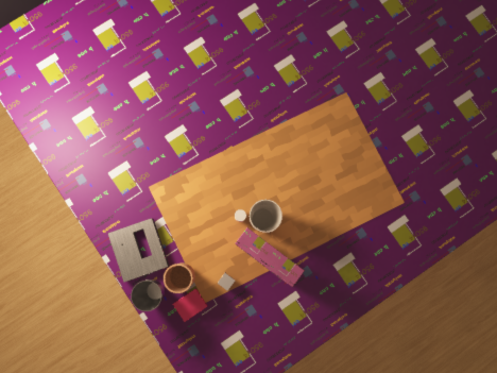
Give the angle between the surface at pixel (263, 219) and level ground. 0 degrees
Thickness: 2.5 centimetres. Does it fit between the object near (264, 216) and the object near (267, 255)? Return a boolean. False
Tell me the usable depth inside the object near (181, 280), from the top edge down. 6.2 centimetres
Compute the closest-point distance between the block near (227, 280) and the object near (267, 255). 6.5 centimetres
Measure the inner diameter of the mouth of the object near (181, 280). 5.6 centimetres
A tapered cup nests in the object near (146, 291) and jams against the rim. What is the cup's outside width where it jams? 6.2 centimetres
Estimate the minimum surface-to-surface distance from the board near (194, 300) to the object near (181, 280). 1.1 centimetres
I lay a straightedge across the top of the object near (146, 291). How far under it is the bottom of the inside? 9.4 centimetres
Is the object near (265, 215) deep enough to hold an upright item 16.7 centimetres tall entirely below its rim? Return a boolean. False
